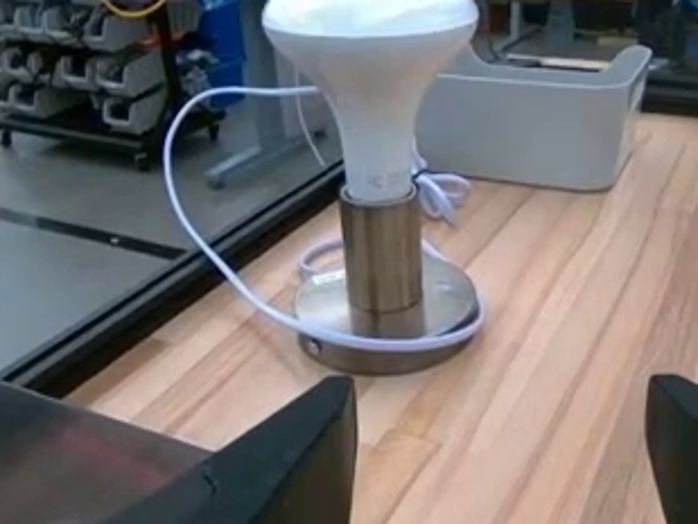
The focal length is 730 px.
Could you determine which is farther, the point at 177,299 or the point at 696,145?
the point at 696,145

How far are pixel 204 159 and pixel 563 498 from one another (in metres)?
3.091

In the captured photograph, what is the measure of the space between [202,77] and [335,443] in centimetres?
364.9

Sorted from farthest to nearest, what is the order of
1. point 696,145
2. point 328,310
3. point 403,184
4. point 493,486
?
point 696,145 → point 328,310 → point 403,184 → point 493,486

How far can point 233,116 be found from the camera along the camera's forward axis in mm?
3719

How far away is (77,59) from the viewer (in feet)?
10.637

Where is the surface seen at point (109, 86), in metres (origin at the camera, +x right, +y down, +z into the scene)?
(-0.951, -0.704, 3.118)

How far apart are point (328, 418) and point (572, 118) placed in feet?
1.525

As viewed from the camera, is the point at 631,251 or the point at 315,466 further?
the point at 631,251

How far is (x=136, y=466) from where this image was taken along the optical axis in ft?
0.812

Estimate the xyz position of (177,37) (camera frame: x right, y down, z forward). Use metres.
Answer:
(-0.713, -0.952, 3.250)

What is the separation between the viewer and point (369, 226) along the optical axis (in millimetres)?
361

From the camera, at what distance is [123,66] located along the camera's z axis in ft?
10.225

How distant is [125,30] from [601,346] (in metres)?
2.998

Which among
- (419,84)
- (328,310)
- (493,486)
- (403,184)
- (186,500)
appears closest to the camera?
(186,500)

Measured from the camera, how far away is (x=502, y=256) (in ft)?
1.511

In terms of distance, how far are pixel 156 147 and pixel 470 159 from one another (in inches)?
114.79

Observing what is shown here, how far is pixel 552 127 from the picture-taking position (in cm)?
51.9

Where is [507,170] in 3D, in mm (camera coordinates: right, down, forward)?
(123, -70, 555)

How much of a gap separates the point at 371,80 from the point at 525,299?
17.0 cm

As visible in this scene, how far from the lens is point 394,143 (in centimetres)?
34.2

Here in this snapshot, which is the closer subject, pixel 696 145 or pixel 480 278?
pixel 480 278

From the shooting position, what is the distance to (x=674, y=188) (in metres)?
0.533
